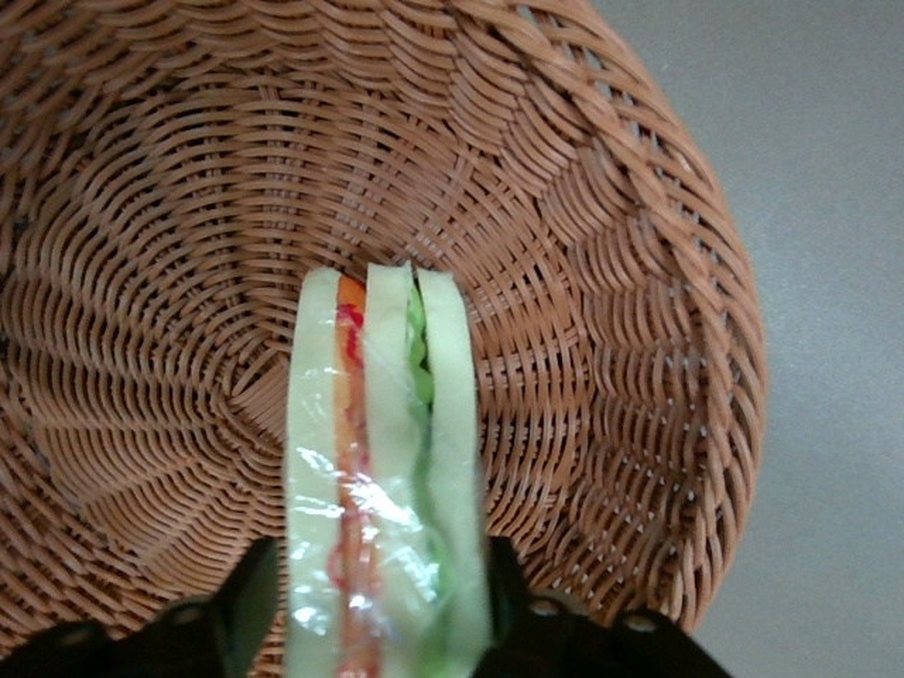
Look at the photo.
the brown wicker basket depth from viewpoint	178 millimetres
